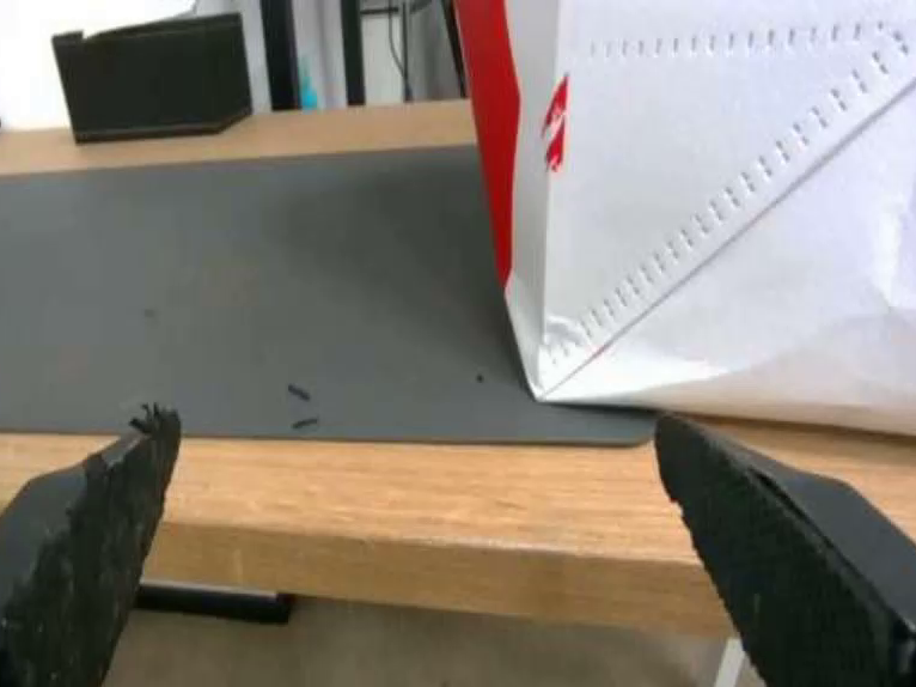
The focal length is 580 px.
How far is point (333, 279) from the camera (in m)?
0.363
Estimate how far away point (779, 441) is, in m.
0.221
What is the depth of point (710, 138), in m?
0.193
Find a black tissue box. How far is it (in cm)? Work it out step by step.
Pixel: (160, 79)
Opposite edges: (64, 89), (247, 69)
Apparent size = √((247 − 64)² + (89 − 69)²) = 184 px
Physical size ≈ 22.9 cm
Depth = focal length × physical size / apparent size = 580 × 22.9 / 184 = 72.2 cm
